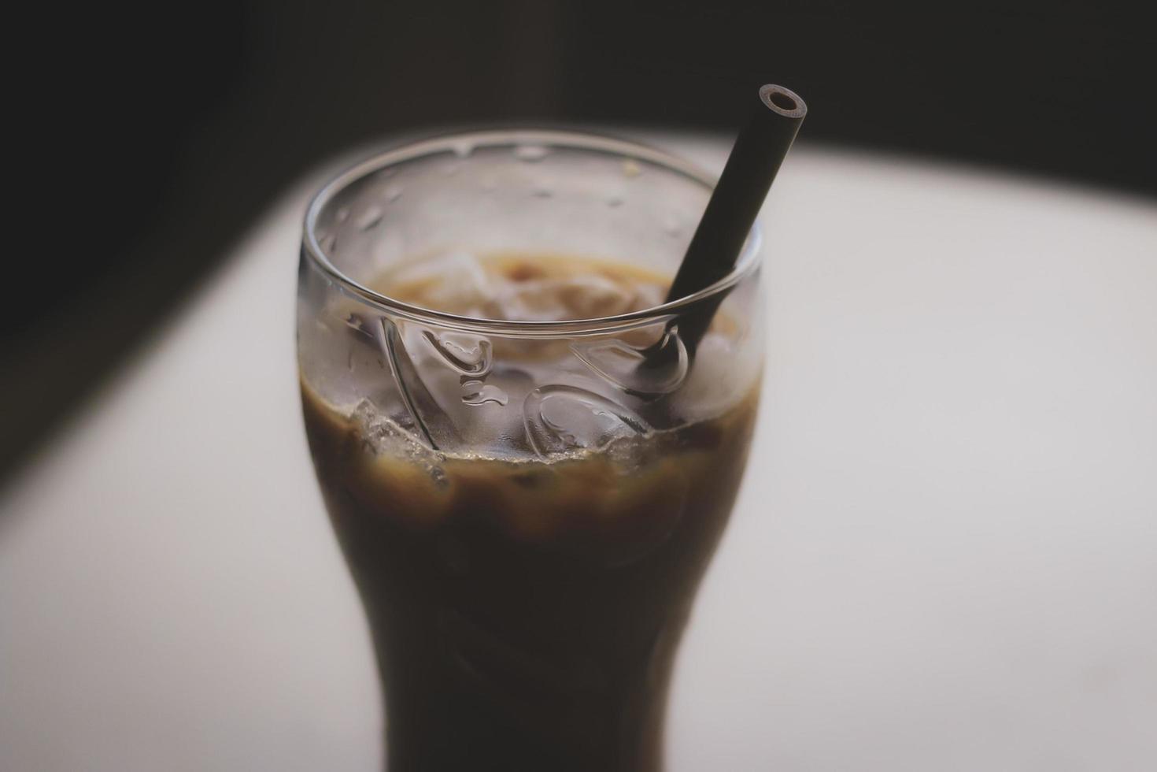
[request] Estimate depth: the black straw. (Unit: centimeters) A rough figure will do. Digits only.
[reply] 29
